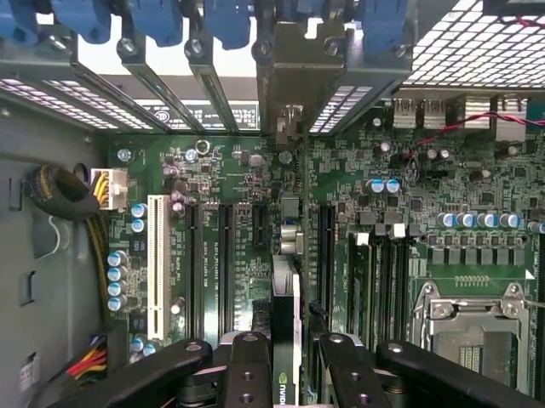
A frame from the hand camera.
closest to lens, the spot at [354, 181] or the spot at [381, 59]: the spot at [381, 59]
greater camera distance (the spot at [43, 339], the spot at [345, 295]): the spot at [345, 295]
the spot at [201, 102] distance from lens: 0.144 m
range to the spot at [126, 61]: 0.100 m
